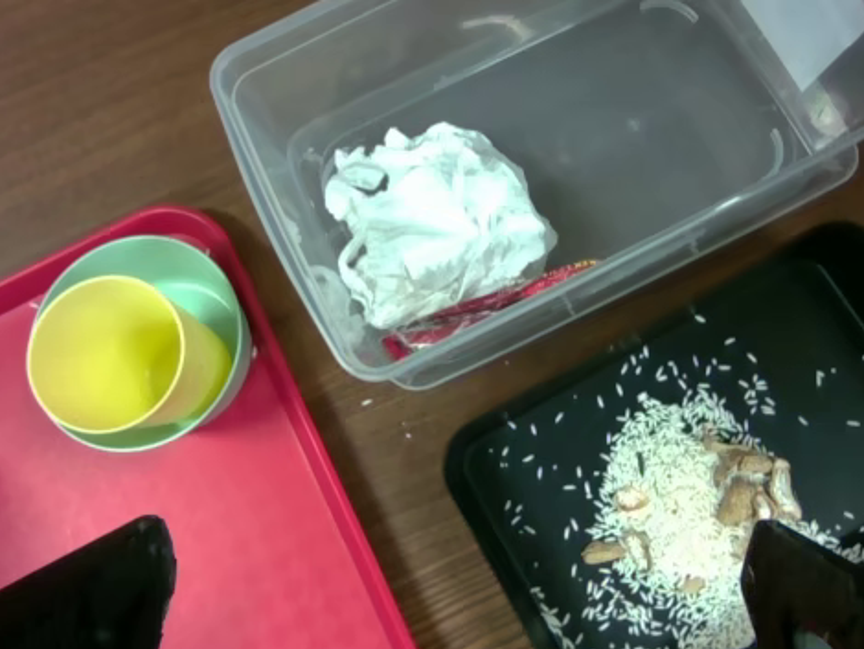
State the distance between the gripper fingertips and the yellow-green cup. Answer in a sentence.
The gap between the jaw tips and the yellow-green cup is about 296 mm.
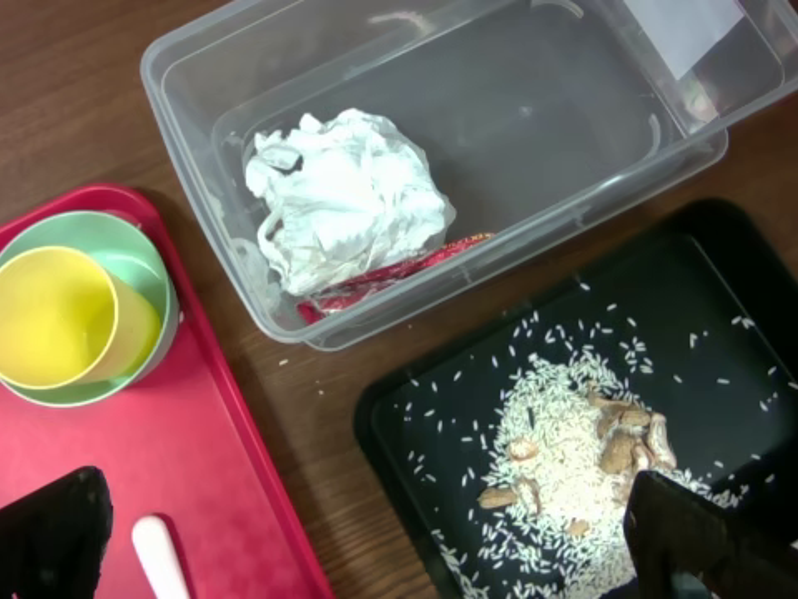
State the distance between the gripper fingertips and the yellow-green cup. Answer in a sentence.
The gap between the jaw tips and the yellow-green cup is about 297 mm.
